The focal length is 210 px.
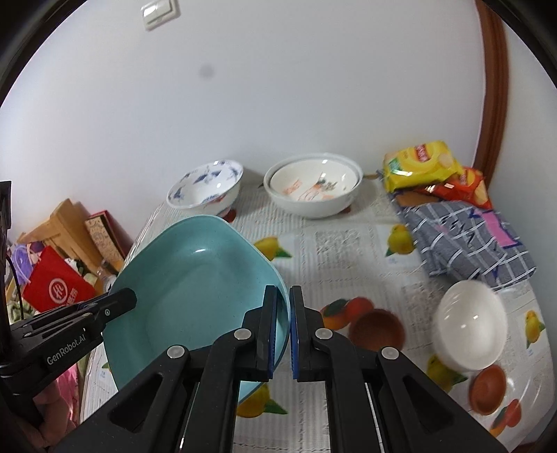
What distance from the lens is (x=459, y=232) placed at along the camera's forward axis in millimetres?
284

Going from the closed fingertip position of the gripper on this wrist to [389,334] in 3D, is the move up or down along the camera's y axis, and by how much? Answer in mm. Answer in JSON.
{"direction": "down", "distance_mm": 83}

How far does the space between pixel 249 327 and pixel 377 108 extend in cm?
50.5

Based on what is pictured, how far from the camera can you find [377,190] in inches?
17.76

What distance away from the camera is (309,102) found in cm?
39.8

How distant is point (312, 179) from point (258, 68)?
11.21 inches

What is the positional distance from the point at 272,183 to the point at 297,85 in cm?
22.5

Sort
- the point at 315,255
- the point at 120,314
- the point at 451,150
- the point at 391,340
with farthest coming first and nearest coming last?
the point at 451,150, the point at 315,255, the point at 391,340, the point at 120,314

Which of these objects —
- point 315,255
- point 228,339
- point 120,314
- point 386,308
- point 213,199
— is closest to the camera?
point 228,339

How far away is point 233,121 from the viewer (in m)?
0.43

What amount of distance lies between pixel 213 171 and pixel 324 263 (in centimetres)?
35.3

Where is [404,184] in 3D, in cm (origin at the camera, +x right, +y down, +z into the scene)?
(25.4, -11.1, 39.0)

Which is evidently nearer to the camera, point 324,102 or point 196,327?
point 196,327

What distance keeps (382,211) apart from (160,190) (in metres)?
0.59

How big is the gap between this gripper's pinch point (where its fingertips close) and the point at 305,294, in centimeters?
18.2

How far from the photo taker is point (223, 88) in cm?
37.3

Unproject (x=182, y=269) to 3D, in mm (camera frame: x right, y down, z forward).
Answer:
(-86, 27, 167)

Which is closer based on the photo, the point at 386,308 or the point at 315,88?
the point at 386,308

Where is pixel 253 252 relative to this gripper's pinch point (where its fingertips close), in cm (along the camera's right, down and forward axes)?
(-2.1, -2.6, 1.4)

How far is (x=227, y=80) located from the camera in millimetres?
360

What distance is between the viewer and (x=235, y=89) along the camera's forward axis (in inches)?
14.86

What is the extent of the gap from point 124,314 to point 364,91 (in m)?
0.55

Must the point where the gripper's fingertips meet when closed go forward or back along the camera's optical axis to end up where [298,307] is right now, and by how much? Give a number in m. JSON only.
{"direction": "back", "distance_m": 0.037}

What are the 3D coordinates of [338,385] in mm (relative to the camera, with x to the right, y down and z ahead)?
(16, 42, 49)

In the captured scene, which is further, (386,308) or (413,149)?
(413,149)

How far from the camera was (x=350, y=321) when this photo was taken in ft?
0.86

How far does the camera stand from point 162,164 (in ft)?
1.63
